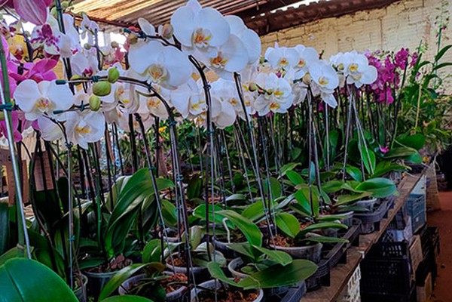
the black plastic pot near (303, 251) estimated length: 13 cm.
the plastic pot near (241, 275) longest visible dimension: 15 cm.
the white orchid flower near (160, 63) actual length: 11 cm.
the black plastic crate near (387, 270) width (real): 30 cm.
3D dist the white orchid flower near (160, 63) to the green leaf near (279, 275): 52 cm.
